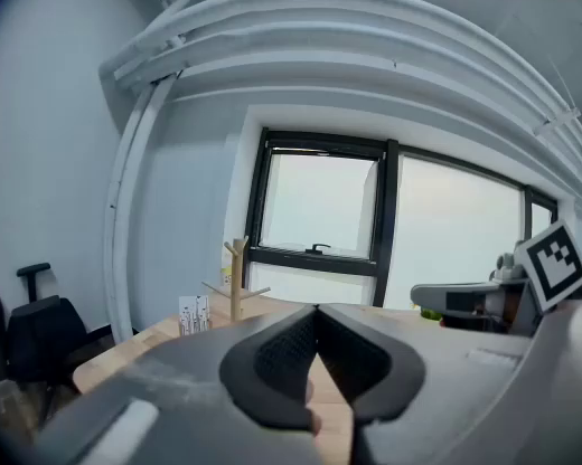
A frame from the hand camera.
Out of the point at (418,174) and the point at (268,74), which is closer in?
Answer: the point at (268,74)
Out of the point at (188,262) and the point at (260,186), which is closer in?
Answer: the point at (188,262)
Checking: how far is the point at (332,267) from my camera right now? No need to be exact.
Answer: 106 centimeters
Give me the depth of the point at (396,95). No need to be exact.
Answer: 69 centimeters
The point at (372,288) is how far from the camera? No need to be exact.
Answer: 103 centimeters
what is distance between the point at (260,186) and the point at (396,95)
No need to be exact.
Answer: 106 centimeters
